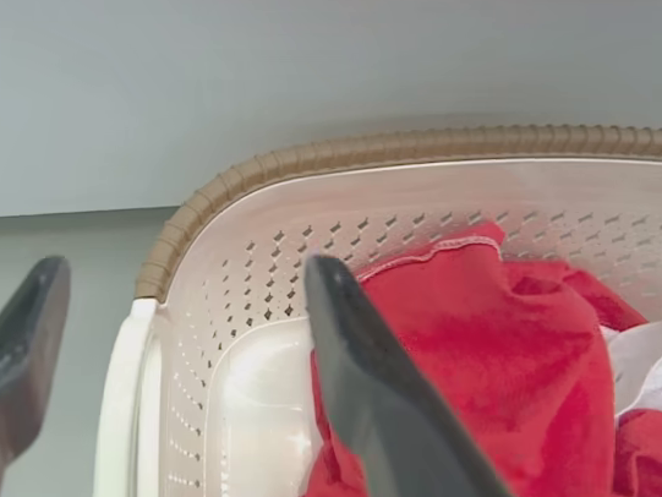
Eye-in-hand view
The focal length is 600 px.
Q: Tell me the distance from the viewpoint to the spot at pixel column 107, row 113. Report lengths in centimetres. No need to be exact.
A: Approximately 26 cm.
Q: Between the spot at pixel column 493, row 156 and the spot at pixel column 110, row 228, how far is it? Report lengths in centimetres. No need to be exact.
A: Straight line: 22 cm.
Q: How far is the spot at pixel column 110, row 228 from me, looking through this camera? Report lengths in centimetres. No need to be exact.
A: 35 cm from the camera.
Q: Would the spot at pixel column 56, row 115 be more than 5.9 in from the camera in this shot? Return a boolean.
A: true
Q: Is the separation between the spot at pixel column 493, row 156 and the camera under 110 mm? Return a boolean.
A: false
